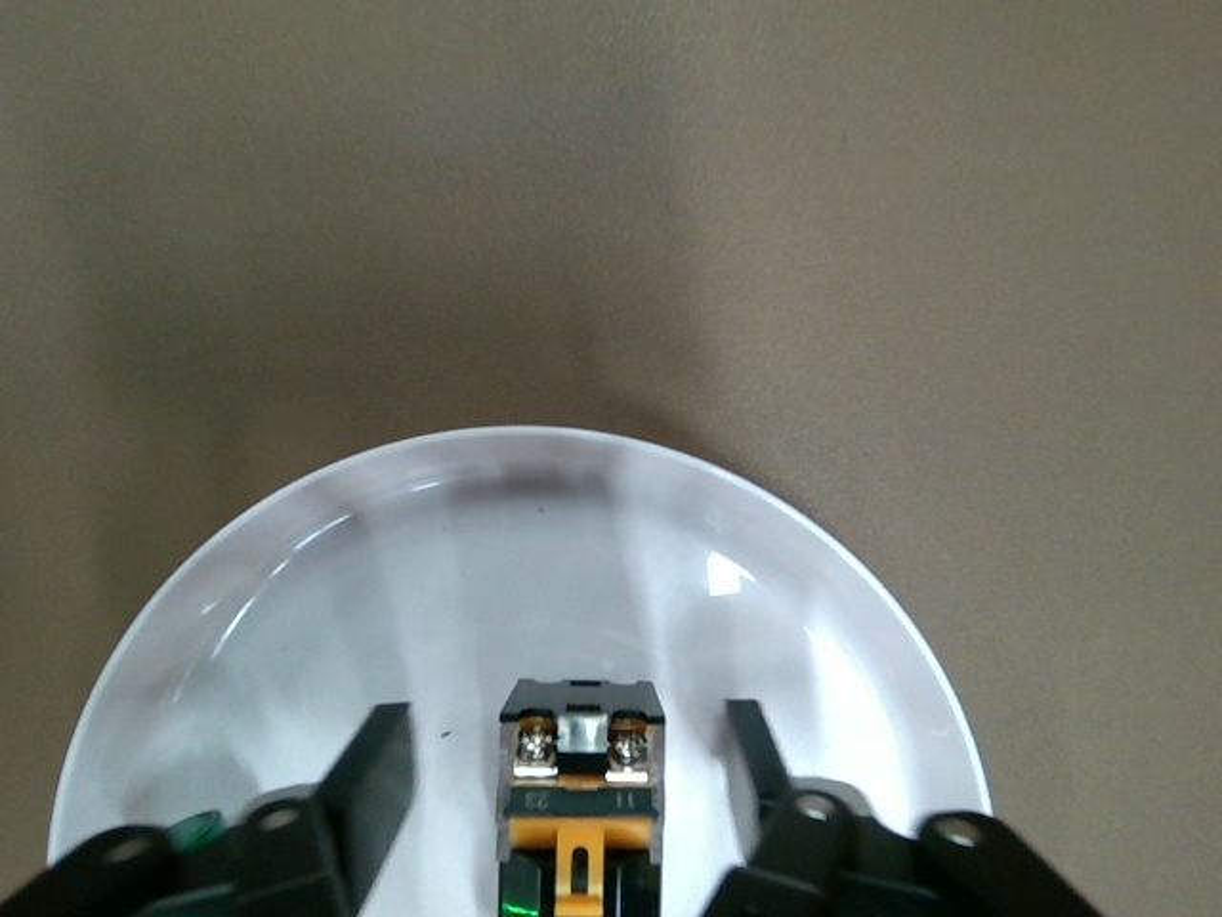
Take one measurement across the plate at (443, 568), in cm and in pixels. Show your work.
True span ≈ 16.2 cm
Opposite edges: (102, 672), (942, 672)
Apparent span = 942 - 102 = 840 px
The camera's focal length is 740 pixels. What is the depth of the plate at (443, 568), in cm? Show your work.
Depth = focal length * true span / apparent span = 740 * 16.2 / 840 = 14.3 cm
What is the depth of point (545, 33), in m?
0.153
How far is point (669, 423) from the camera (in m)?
0.158
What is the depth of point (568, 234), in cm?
15.5
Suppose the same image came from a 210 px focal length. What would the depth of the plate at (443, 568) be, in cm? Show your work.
Depth = focal length * true span / apparent span = 210 * 16.2 / 840 = 4.0 cm
